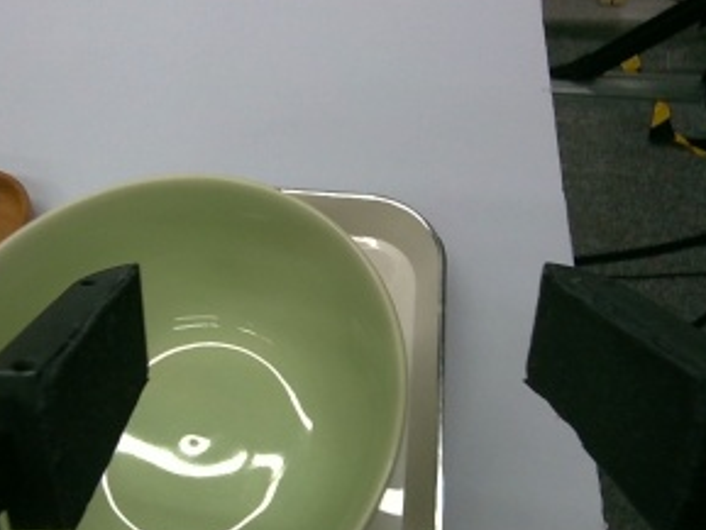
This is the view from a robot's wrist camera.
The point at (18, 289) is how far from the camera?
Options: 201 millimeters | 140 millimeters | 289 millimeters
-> 140 millimeters
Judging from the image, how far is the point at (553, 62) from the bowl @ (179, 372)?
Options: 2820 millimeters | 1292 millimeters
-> 1292 millimeters
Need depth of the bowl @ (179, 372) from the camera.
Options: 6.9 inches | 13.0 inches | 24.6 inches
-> 6.9 inches
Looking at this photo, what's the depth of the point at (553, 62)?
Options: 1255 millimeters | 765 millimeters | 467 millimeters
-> 1255 millimeters
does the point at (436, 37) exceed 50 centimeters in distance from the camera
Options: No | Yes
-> No
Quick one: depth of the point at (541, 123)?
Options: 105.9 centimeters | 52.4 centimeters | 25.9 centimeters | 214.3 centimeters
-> 25.9 centimeters
